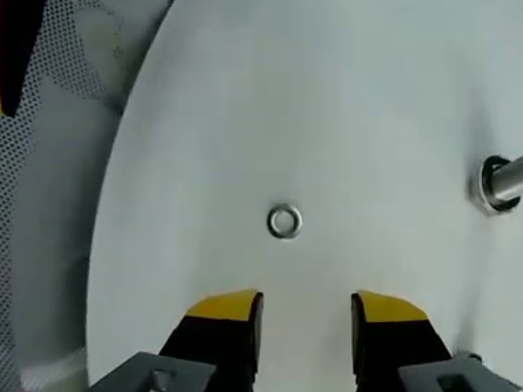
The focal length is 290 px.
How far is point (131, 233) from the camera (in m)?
0.156
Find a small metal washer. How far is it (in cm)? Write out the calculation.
Location: (291, 232)
Edge pixels: (266, 222), (302, 222)
Span in the image = 302 - 266 = 36 px
True span: about 1.9 cm
Depth = focal length * true span / span in the image = 290 * 1.9 / 36 = 15.3 cm
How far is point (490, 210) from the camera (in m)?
0.141
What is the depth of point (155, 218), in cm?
15.8
